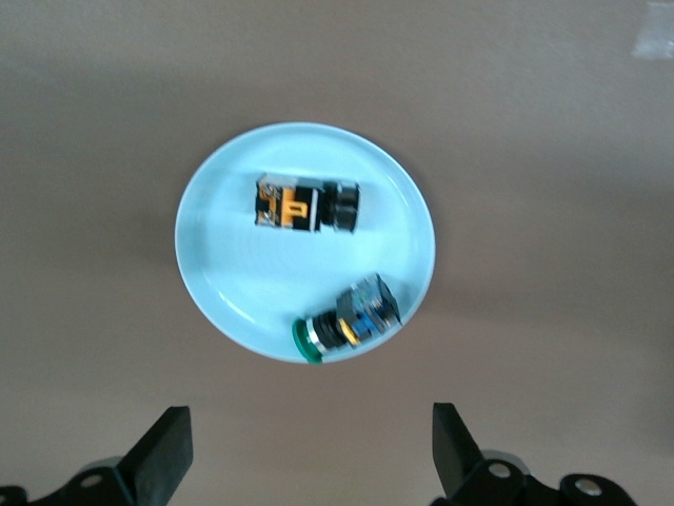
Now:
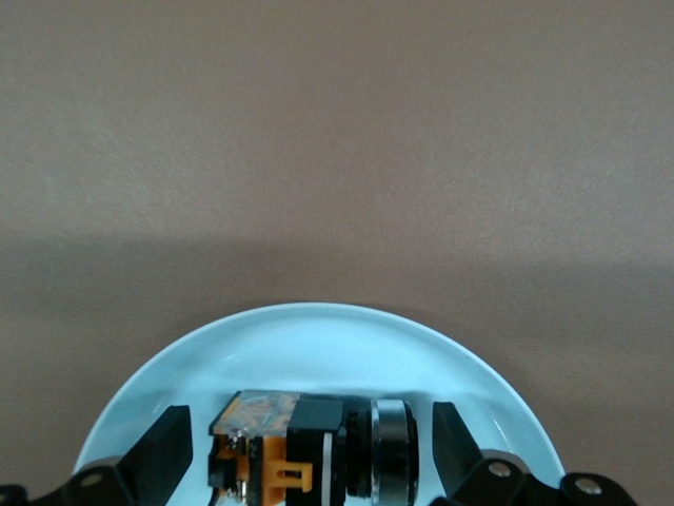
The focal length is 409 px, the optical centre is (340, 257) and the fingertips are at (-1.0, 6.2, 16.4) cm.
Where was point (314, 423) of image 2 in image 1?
[308, 185]
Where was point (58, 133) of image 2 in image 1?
out of view
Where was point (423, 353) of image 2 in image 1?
[370, 159]
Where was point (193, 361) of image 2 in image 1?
[238, 154]
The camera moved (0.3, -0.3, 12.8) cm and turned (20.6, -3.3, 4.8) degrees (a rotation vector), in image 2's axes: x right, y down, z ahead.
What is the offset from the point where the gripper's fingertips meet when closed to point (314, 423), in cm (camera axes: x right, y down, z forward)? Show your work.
Same point in image 1: (308, 185)
Lens distortion: small
Corrected for the turn = (308, 185) rotated by (-20.6, 3.3, -4.8) degrees = (332, 335)
Shift in y = 335 - 423 = -88 px
Pixels from centre = 335 - 257 = 78 px
Depth = (focal length * move down - pixels from centre * move ahead) / shift = (409 * (-0.3) - 78 * 12.8) / (-88) = (-122.7 - 998.4) / (-88) = -1121.1 / (-88) = 12.7 cm
Right of the camera = (x - centre x) * depth / focal length = (314 - 340) * 12.7 / 409 = -0.8 cm
Down from the camera = (y - centre y) * depth / focal length = (423 - 257) * 12.7 / 409 = 5.2 cm
From the fingertips = (right, down, depth) - fingertips = (-0.8, 5.2, 12.7) - (-1.0, 6.2, 16.4) = (0.2, -1.0, -3.7) cm
Between the fingers? maybe
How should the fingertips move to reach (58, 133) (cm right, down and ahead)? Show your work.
Same point in image 1: out of view, so can't triangulate
Depth: about 15.9 cm
Right of the camera: about -11.1 cm
Down from the camera: about -4.9 cm
From the fingertips = (right, down, depth) - fingertips = (-11.1, -4.9, 15.9) - (-1.0, 6.2, 16.4) = (-10.1, -11.1, -0.5) cm
Between the fingers? no
